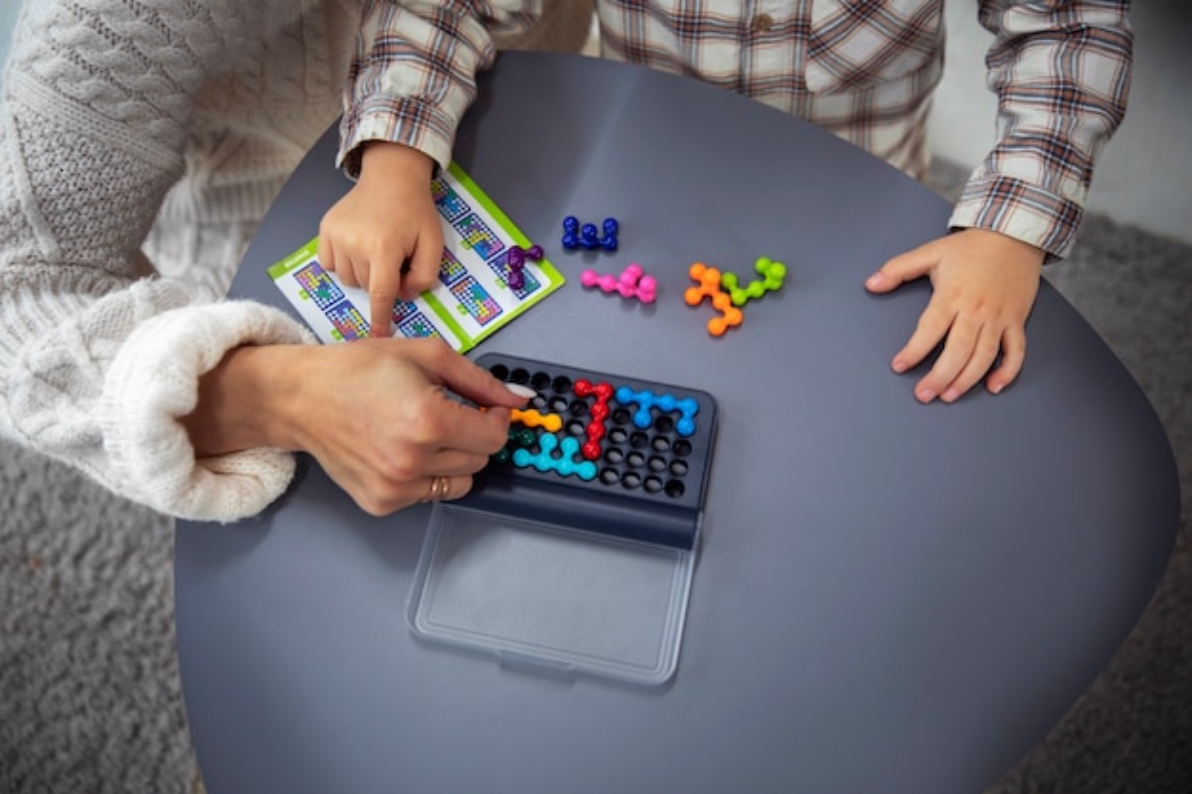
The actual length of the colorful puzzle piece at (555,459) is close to 1.5 in.
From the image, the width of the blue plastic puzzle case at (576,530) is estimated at 4.4 in.
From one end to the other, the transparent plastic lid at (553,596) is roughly 4.9 in.
